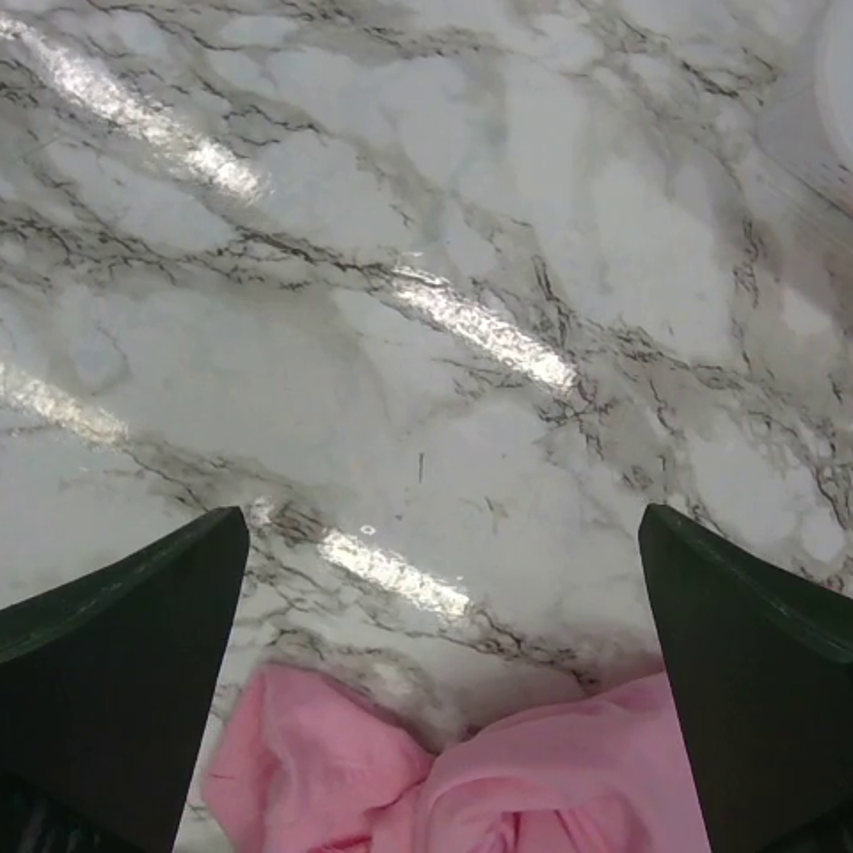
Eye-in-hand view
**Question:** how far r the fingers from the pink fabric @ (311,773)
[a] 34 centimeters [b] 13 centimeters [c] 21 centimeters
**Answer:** c

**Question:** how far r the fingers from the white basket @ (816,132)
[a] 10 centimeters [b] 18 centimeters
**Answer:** b

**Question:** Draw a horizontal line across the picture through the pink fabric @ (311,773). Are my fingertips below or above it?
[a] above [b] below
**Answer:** a

